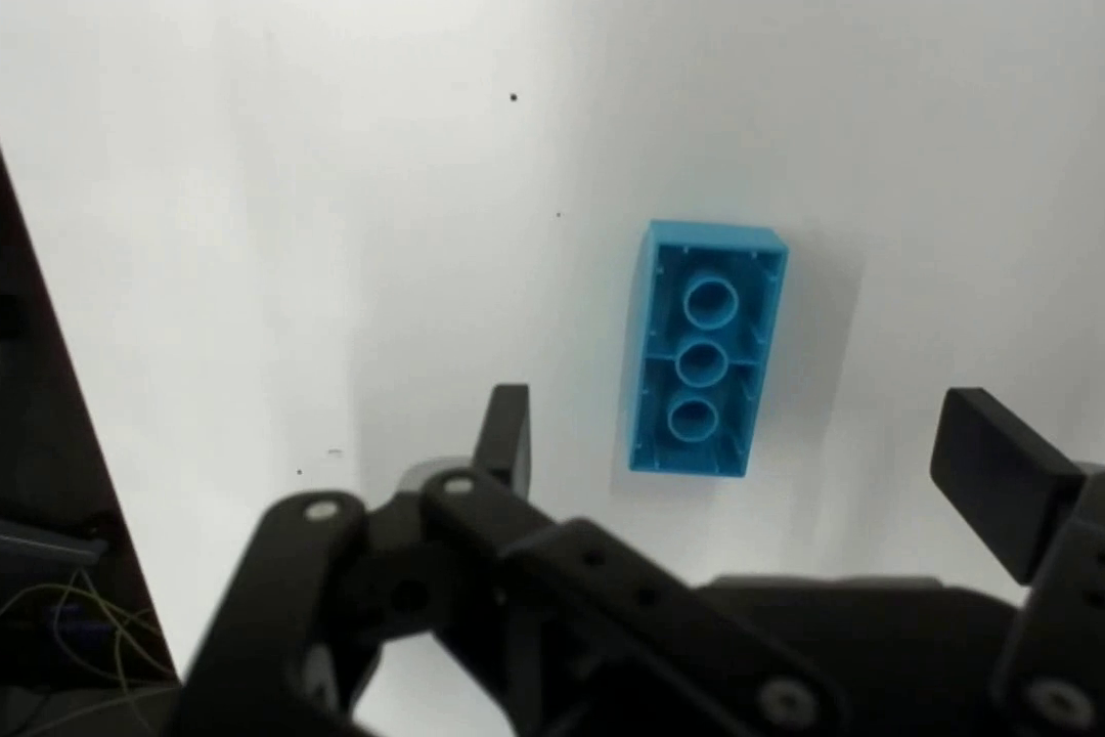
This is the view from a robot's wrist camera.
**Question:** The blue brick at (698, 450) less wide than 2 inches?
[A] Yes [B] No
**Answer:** [A]

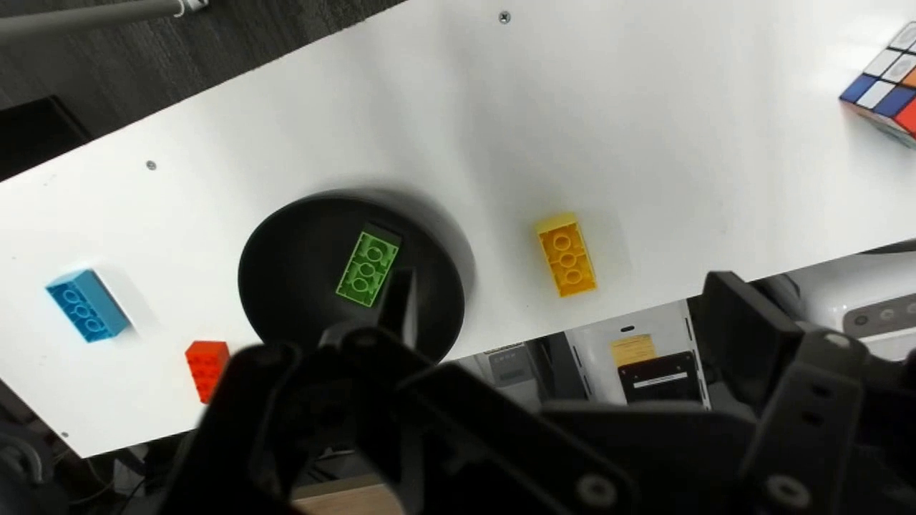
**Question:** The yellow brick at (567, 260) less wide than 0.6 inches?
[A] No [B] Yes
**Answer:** [A]

